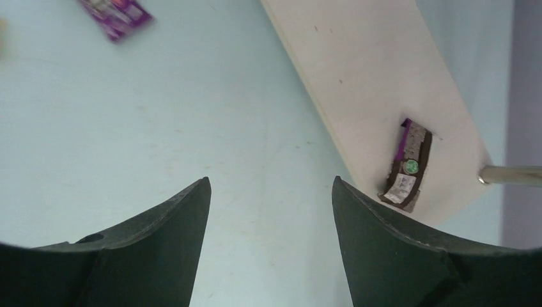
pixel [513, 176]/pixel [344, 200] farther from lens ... pixel [513, 176]
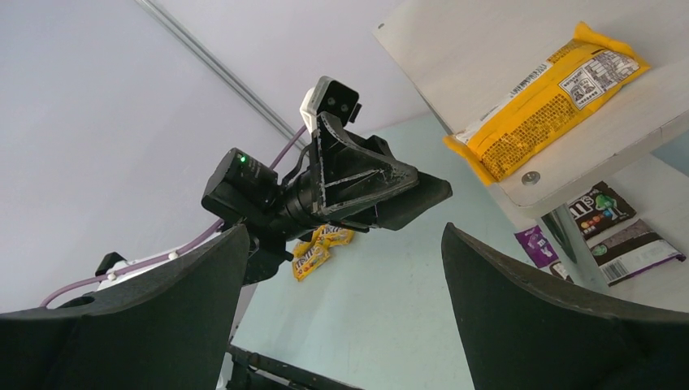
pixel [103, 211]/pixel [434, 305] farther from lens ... pixel [103, 211]
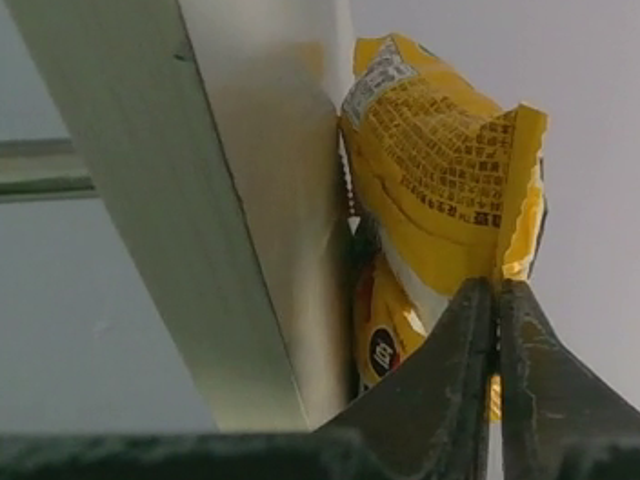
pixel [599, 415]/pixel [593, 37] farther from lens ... pixel [593, 37]
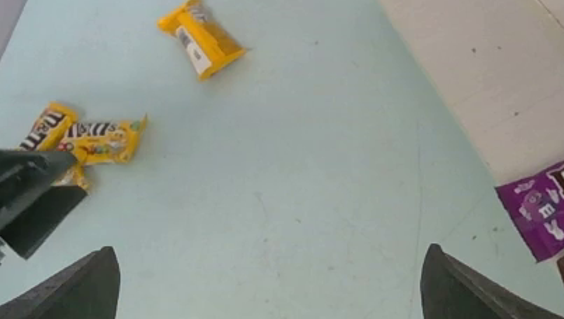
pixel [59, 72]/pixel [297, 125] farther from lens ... pixel [59, 72]
